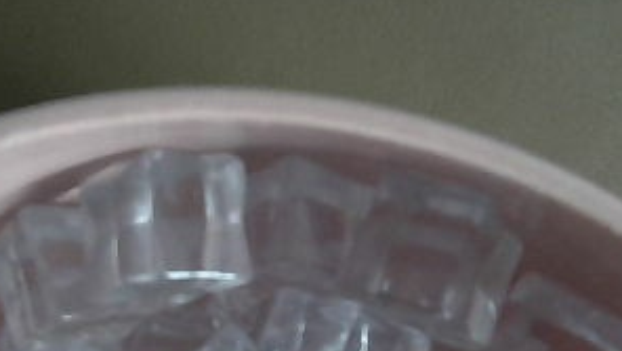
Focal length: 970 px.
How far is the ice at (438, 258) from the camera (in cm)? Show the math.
Real span ≈ 2.6 cm
Edges: (360, 230), (506, 283)
Apparent span = √((506 − 360)² + (283 − 230)²) = 155 px
Distance = focal length × real span / apparent span = 970 × 2.6 / 155 = 16.3 cm
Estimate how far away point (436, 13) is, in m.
0.21
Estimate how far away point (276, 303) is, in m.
0.17
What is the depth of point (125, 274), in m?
0.16
